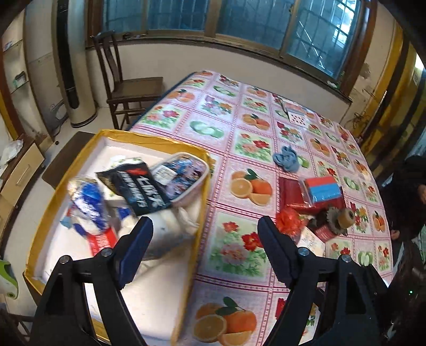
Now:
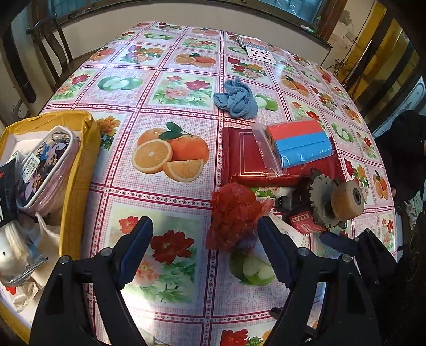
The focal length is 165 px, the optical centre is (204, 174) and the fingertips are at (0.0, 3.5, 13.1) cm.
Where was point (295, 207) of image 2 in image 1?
[318, 224]
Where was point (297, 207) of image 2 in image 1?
[319, 223]
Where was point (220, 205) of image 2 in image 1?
[281, 220]
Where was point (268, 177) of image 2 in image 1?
[305, 207]
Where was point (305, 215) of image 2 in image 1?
[324, 228]
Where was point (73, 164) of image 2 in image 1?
[206, 182]
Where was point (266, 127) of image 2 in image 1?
[305, 179]
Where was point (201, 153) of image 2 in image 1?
[268, 191]
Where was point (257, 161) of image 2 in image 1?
[300, 198]
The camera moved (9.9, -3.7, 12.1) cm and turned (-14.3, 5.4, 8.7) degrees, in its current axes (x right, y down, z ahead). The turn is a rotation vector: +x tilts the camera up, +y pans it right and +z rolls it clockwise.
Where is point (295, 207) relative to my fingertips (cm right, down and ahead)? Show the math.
In image 1: (318, 224)
Lens distortion: too large to triangulate
Depth ~ 15.0 cm
Right of the camera ~ 9.5 cm
Down from the camera ~ 3.5 cm
Offset = (right, down, depth) - fingertips = (9.5, 3.5, 15.0) - (0.0, 3.5, 13.1) = (9.5, 0.0, 1.9) cm
Between the fingers? no
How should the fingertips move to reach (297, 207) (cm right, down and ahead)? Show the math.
In image 1: (319, 223)
Lens distortion: too large to triangulate
Depth ~ 14.8 cm
Right of the camera ~ 9.6 cm
Down from the camera ~ 3.4 cm
Offset = (right, down, depth) - fingertips = (9.6, 3.4, 14.8) - (0.0, 3.5, 13.1) = (9.6, -0.1, 1.7) cm
Between the fingers? no
